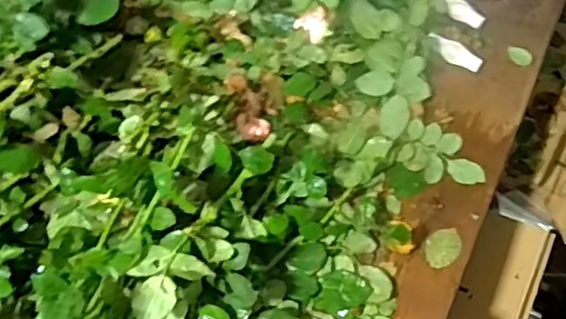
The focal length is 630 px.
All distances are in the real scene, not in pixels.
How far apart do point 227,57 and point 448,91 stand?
0.310 m

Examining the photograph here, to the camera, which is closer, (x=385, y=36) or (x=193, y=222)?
(x=193, y=222)

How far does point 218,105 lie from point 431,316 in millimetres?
371

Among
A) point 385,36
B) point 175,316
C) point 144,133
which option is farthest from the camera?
point 385,36

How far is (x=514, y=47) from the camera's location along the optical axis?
88.9 centimetres

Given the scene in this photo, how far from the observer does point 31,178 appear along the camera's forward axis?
771 millimetres

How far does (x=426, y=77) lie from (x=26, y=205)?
1.717ft

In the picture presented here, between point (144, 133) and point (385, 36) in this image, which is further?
point (385, 36)

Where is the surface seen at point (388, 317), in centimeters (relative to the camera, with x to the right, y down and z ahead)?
(12.4, 18.5, 71.6)

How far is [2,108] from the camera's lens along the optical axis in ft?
2.558

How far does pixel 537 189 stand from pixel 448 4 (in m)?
0.307

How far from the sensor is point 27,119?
2.591 feet

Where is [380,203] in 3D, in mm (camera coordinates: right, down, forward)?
(127, 56, 795)

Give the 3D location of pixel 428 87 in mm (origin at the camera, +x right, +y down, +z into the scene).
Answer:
(204, -99, 868)

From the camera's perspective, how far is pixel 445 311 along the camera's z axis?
27.75 inches

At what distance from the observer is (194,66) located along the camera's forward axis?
919 mm

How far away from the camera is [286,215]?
74.2cm

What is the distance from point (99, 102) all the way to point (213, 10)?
0.819ft

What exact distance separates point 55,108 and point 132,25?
244 millimetres

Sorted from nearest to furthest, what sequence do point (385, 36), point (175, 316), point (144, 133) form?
point (175, 316), point (144, 133), point (385, 36)

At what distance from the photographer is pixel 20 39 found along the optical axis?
791mm

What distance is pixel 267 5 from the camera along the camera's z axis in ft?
3.238

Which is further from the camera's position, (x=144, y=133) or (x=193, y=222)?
(x=144, y=133)
